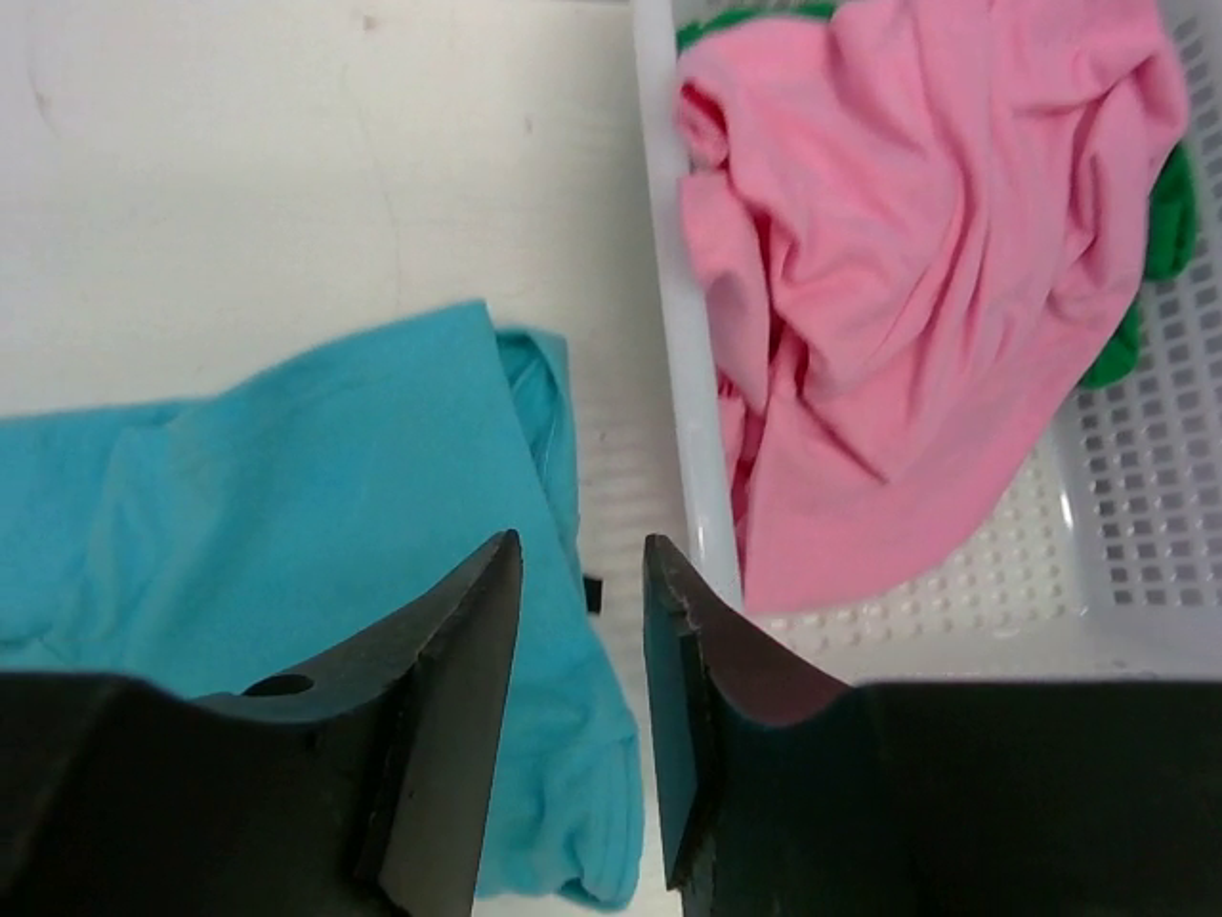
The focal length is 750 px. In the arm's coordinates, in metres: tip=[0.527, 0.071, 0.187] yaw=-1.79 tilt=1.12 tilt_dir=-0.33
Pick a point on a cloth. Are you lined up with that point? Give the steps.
Cloth: pixel (193, 545)
Spot straight below the gripper: (513, 595)
Gap right in the image ≈ -0.116 m
Gap up in the image ≈ 0.014 m
Image right, in the arm's axes = (cos(yaw), sin(yaw)) = (cos(-1.79), sin(-1.79)) = (-0.217, -0.976)
Image up, in the arm's axes = (-sin(yaw), cos(yaw)) = (0.976, -0.217)
Move = gap right × image right + gap up × image up = -0.116 × (-0.217, -0.976) + 0.014 × (0.976, -0.217) = (0.039, 0.110) m
Goal = tip + move = (0.527, 0.071) + (0.039, 0.110) = (0.566, 0.181) m
Length of the move = √(0.039² + 0.110²) = 0.117 m
Lined up (within 0.02 m)? 0.117 ≥ 0.02, so no
